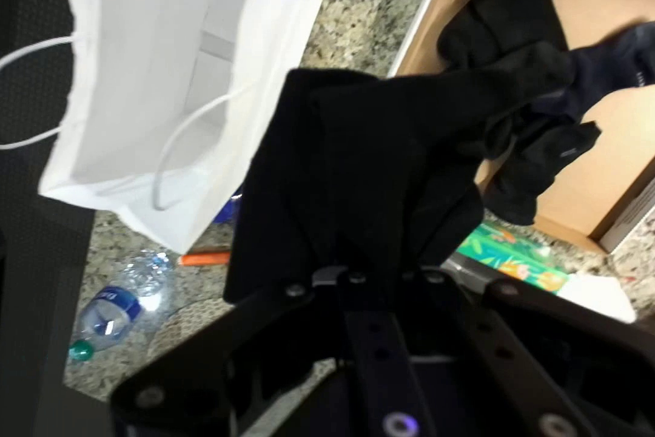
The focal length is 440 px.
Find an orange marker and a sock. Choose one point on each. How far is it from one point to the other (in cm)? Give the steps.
Orange marker: pixel (208, 258), depth ≈ 65.3 cm
Sock: pixel (534, 164), depth ≈ 62.6 cm
Gap across the image ≈ 48.3 cm
Depth gap = 65.3 - 62.6 = 2.7 cm
Straight-line distance = √(gap across the image² + depth gap²) = √(48.3² + 2.7²) = 48.4 cm
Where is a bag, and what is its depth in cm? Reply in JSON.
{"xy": [154, 147], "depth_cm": 56.9}
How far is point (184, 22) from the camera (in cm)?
55.9
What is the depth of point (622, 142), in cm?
61.7
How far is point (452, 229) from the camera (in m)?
0.166
